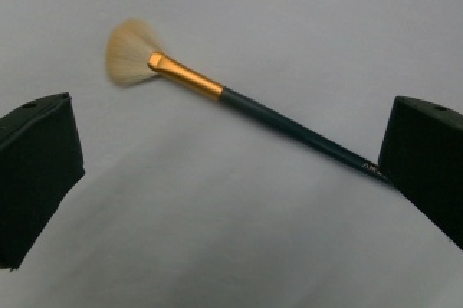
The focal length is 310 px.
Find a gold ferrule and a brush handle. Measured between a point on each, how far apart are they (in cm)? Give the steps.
Gold ferrule: at (163, 65), depth ≈ 14.1 cm
Brush handle: at (240, 102), depth ≈ 14.1 cm
Difference in the image plane ≈ 3.9 cm
Depth difference = 14.1 − 14.1 = 0.0 cm
Total distance = √(difference in the image plane² + depth difference²) = √(3.9² + 0.0²) = 3.9 cm
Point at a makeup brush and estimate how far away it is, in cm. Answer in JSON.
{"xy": [137, 59], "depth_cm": 14.2}
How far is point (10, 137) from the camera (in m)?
0.06
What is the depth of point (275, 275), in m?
0.13
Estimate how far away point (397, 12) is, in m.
0.16
